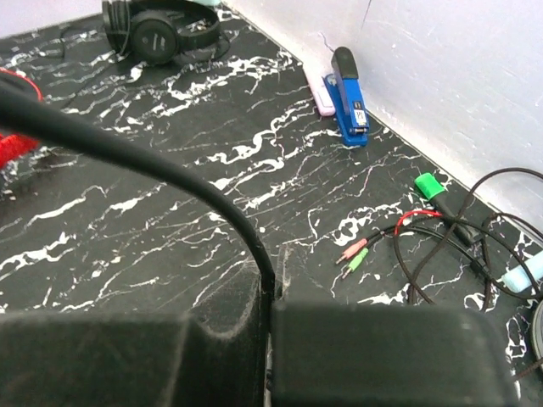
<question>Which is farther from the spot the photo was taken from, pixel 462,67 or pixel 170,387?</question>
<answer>Pixel 462,67.</answer>
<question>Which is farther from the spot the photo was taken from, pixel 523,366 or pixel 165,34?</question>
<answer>Pixel 165,34.</answer>
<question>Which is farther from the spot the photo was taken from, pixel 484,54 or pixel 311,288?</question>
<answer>Pixel 484,54.</answer>
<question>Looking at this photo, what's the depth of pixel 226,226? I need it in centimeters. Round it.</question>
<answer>42 cm.</answer>
